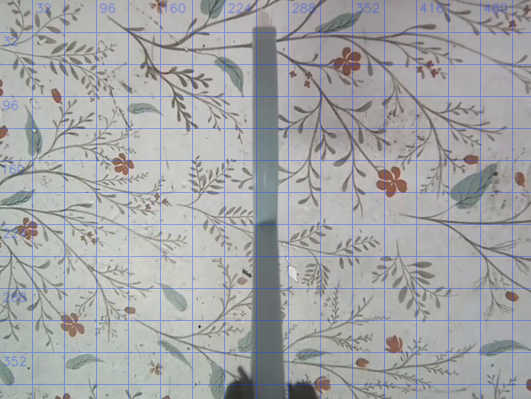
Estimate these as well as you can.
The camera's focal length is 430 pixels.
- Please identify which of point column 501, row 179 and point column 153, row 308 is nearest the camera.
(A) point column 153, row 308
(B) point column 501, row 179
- B
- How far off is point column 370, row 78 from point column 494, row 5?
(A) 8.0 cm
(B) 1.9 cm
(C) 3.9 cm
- A
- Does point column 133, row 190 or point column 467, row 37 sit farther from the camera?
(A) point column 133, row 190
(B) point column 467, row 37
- A
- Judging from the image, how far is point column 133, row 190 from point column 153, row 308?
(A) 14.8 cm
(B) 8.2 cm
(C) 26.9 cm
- B
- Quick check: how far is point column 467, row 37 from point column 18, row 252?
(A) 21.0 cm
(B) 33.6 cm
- B
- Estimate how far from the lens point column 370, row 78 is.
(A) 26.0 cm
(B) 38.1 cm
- A
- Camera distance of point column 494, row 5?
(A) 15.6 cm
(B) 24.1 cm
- B
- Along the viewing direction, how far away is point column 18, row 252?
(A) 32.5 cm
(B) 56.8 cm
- A
